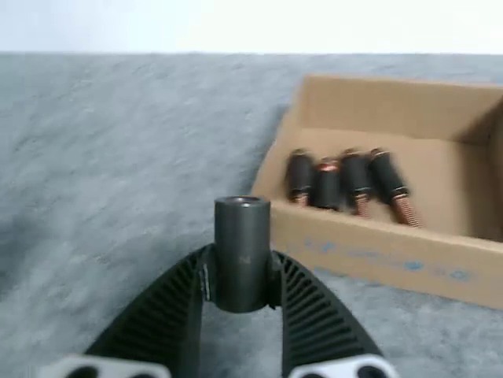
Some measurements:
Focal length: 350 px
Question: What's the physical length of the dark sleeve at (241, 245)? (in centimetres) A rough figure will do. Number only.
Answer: 4

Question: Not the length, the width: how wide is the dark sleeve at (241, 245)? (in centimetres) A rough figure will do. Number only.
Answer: 2

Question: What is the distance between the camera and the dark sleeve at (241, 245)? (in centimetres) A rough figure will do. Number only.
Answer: 12

